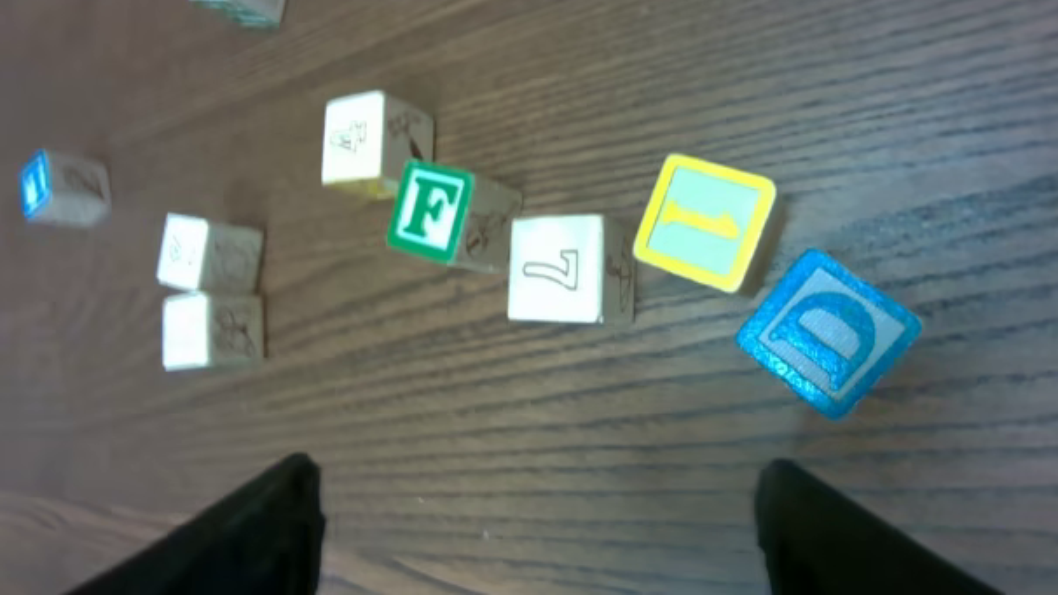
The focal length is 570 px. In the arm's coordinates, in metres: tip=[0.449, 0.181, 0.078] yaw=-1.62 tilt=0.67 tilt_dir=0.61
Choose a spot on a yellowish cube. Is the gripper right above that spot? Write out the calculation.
Yellowish cube: at (711, 203)
Spot straight below the gripper: (678, 415)
Error right in the picture ≈ 0.017 m
Error up in the picture ≈ 0.059 m
Picture right, in the arm's axes = (cos(yaw), sin(yaw)) = (cos(-1.62), sin(-1.62)) = (-0.049, -0.999)
Picture up, in the arm's axes = (-sin(yaw), cos(yaw)) = (0.999, -0.049)
Move = error right × picture right + error up × picture up = 0.017 × (-0.049, -0.999) + 0.059 × (0.999, -0.049) = (0.058, -0.020) m
Target = tip + move = (0.449, 0.181) + (0.058, -0.020) = (0.507, 0.161) m
Length of the move = √(0.058² + (-0.020)²) = 0.061 m
Lined up (within 0.02 m)? 0.061 ≥ 0.02, so no
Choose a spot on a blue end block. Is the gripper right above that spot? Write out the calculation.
Blue end block: at (828, 334)
Spot straight below the gripper: (678, 415)
Error right in the picture ≈ 0.043 m
Error up in the picture ≈ 0.026 m
Picture right, in the arm's axes = (cos(yaw), sin(yaw)) = (cos(-1.62), sin(-1.62)) = (-0.049, -0.999)
Picture up, in the arm's axes = (-sin(yaw), cos(yaw)) = (0.999, -0.049)
Move = error right × picture right + error up × picture up = 0.043 × (-0.049, -0.999) + 0.026 × (0.999, -0.049) = (0.024, -0.044) m
Target = tip + move = (0.449, 0.181) + (0.024, -0.044) = (0.473, 0.137) m
Length of the move = √(0.024² + (-0.044)²) = 0.050 m
Lined up (within 0.02 m)? 0.050 ≥ 0.02, so no
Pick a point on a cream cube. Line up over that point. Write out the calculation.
Cream cube: at (571, 278)
Spot straight below the gripper: (678, 415)
Error right in the picture ≈ -0.022 m
Error up in the picture ≈ 0.041 m
Picture right, in the arm's axes = (cos(yaw), sin(yaw)) = (cos(-1.62), sin(-1.62)) = (-0.049, -0.999)
Picture up, in the arm's axes = (-sin(yaw), cos(yaw)) = (0.999, -0.049)
Move = error right × picture right + error up × picture up = -0.022 × (-0.049, -0.999) + 0.041 × (0.999, -0.049) = (0.042, 0.020) m
Target = tip + move = (0.449, 0.181) + (0.042, 0.020) = (0.491, 0.201) m
Length of the move = √(0.042² + 0.020²) = 0.047 m
Lined up to begin with (within 0.02 m)? 0.047 ≥ 0.02, so no
